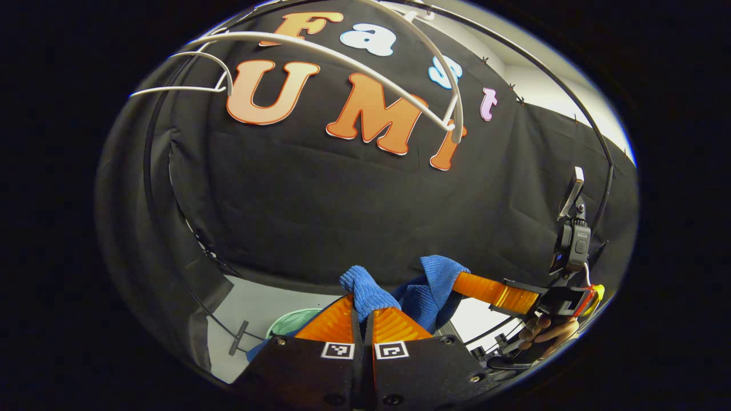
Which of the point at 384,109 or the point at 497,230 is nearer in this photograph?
the point at 384,109

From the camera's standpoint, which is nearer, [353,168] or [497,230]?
[353,168]

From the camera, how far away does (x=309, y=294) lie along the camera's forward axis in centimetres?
102.9

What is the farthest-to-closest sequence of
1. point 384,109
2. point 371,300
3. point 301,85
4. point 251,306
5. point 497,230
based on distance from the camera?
point 497,230 > point 251,306 > point 384,109 > point 301,85 > point 371,300

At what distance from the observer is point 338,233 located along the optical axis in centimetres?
83.9

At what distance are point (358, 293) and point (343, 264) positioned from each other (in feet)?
2.888

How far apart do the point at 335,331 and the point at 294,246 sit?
0.823 m

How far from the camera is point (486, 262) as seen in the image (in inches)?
41.59

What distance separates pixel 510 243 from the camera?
0.996m

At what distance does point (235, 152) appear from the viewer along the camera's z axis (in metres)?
0.527

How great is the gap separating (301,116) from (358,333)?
663 millimetres

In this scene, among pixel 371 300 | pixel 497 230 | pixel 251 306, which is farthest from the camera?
pixel 497 230

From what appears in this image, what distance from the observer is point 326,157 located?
64.0cm

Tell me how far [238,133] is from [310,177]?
0.350m

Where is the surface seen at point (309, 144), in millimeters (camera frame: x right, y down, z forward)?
(-195, -256, 598)

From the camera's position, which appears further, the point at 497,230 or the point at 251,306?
the point at 497,230

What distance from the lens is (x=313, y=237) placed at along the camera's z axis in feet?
2.694

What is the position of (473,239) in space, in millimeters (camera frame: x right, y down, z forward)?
(678, 224, 973)

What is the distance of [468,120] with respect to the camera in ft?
2.223

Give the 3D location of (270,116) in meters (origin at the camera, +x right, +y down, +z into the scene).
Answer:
(-0.321, -0.353, 0.491)

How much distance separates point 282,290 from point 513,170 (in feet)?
5.384

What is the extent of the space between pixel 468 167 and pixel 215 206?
47.86 inches

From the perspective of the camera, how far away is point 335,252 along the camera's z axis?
0.898 metres
